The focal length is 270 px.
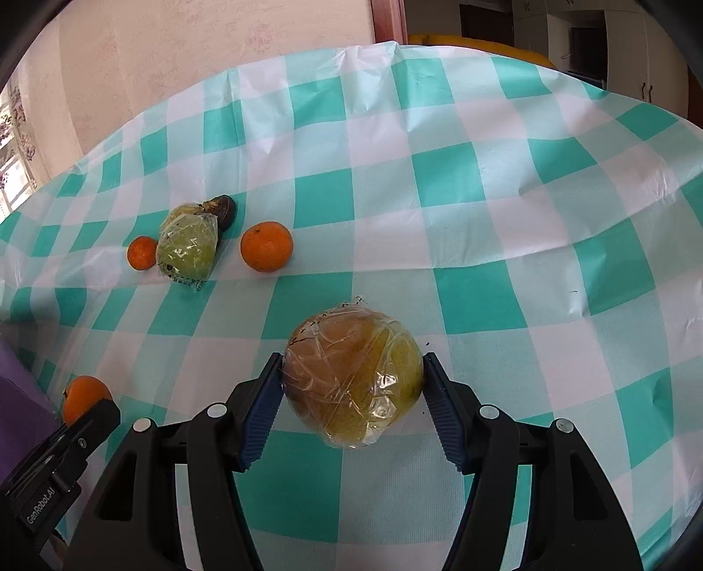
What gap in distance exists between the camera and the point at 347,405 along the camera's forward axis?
87mm

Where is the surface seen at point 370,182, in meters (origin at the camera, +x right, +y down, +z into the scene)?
(0.015, -0.098, 0.229)

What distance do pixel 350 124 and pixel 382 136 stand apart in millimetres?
37

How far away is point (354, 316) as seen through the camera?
11.1 cm

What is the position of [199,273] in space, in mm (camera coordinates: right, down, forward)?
(-127, -15, 197)

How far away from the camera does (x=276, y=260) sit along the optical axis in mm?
193

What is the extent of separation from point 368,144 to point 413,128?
0.154 ft

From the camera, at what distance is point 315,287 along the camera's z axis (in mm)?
189

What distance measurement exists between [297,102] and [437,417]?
30.0 centimetres

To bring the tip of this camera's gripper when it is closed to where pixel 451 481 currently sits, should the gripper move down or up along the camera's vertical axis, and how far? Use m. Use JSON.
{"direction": "down", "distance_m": 0.052}

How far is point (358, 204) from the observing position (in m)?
0.229

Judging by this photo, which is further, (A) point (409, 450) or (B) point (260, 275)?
(B) point (260, 275)

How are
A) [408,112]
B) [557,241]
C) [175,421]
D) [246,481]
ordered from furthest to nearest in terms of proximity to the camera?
[408,112] → [557,241] → [175,421] → [246,481]

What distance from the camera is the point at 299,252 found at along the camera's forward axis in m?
0.216

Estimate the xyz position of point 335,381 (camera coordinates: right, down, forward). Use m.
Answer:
(-0.006, 0.031, 0.090)

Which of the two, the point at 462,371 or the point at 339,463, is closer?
the point at 339,463

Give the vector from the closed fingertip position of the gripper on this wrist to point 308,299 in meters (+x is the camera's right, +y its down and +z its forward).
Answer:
(-0.032, -0.031, 0.052)

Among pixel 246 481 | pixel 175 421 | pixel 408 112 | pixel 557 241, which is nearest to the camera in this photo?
pixel 246 481

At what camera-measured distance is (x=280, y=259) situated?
0.639 ft

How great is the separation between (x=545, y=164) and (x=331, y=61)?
234 millimetres

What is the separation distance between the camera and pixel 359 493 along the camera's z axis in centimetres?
9.9

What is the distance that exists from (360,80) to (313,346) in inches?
10.45

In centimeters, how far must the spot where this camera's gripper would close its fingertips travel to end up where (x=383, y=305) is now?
5.4

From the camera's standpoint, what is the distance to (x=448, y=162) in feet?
0.668

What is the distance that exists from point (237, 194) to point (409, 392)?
0.860ft

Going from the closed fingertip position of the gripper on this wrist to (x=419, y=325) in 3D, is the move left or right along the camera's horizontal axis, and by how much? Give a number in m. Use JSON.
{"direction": "right", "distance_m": 0.038}
